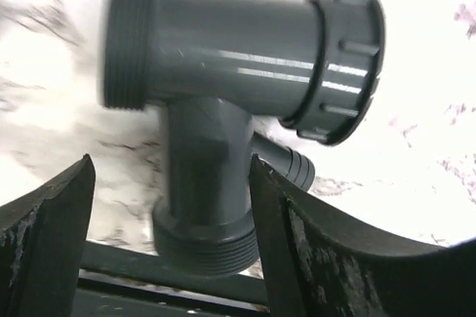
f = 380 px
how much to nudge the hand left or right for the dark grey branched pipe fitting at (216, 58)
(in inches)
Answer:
right: 0.7 in
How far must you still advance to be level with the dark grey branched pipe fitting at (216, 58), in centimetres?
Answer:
2.8 cm
